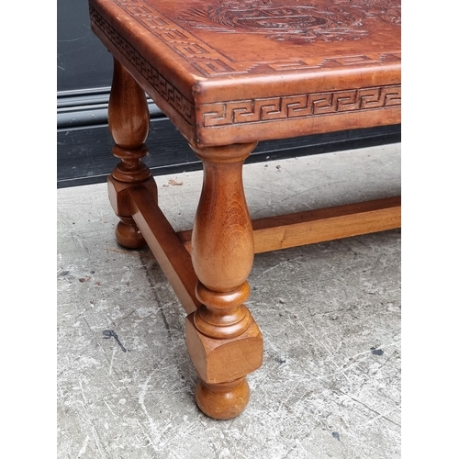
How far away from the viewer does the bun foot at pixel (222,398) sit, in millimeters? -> around 1307 millimeters
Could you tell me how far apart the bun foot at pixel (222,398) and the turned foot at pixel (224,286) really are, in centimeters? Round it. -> around 17 centimeters
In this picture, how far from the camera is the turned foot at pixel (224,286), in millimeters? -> around 1234 millimeters
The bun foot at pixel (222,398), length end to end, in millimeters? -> around 71 millimeters
